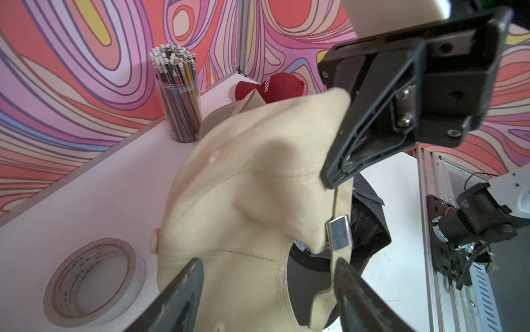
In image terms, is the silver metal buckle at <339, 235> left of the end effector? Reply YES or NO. NO
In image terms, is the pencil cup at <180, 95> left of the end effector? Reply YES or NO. YES
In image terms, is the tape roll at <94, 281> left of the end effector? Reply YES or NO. YES
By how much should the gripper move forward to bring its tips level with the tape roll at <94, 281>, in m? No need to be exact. 0.11 m
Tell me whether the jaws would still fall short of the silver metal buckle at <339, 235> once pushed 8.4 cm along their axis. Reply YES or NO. NO
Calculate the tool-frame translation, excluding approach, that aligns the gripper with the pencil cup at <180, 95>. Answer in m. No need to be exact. left by 0.18 m, then up by 0.03 m
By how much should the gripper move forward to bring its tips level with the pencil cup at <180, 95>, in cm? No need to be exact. 34 cm
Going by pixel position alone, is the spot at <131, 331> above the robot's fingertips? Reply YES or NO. NO
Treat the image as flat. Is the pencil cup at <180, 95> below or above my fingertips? above
